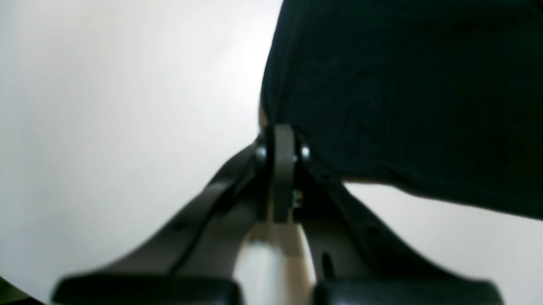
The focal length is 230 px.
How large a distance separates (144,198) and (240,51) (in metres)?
0.097

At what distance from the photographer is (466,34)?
0.544ft

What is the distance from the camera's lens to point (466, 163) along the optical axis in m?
0.152

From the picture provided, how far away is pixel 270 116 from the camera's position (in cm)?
13.3

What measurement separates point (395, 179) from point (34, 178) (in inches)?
7.85

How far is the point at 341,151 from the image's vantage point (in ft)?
0.449

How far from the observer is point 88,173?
117mm

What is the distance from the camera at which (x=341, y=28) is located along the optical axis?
0.152 m

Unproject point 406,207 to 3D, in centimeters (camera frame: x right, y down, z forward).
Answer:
(8.1, 3.3, 14.3)

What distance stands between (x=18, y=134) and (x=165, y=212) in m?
0.086

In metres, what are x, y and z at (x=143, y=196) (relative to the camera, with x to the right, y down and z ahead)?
(-0.069, 0.021, 0.119)

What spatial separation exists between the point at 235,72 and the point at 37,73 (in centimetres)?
10.5

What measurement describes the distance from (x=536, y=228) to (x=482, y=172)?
47mm

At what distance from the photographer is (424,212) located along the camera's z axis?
0.469ft

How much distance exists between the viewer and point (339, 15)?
15.3cm

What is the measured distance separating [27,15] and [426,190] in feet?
0.838

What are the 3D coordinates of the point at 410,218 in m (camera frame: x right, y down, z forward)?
(0.083, 0.039, 0.142)

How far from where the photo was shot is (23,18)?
124mm
